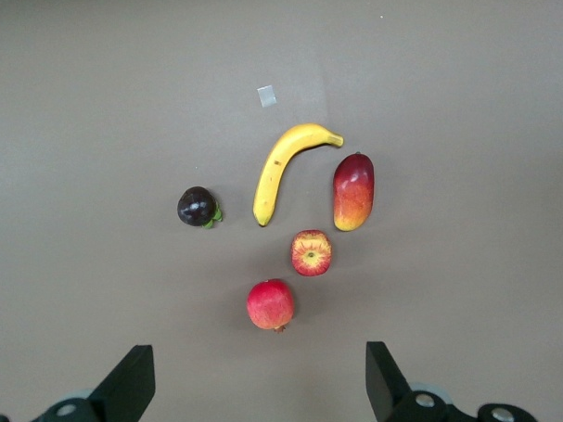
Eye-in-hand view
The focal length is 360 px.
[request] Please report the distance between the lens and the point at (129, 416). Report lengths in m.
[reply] 0.128m.
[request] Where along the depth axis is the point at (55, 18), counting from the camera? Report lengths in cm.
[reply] 56.7cm.
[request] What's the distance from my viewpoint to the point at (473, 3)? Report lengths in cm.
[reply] 55.3cm.
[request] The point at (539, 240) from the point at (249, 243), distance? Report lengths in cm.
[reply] 49.1cm.
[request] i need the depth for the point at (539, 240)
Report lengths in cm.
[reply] 59.7cm.
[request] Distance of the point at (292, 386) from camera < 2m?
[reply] Yes.
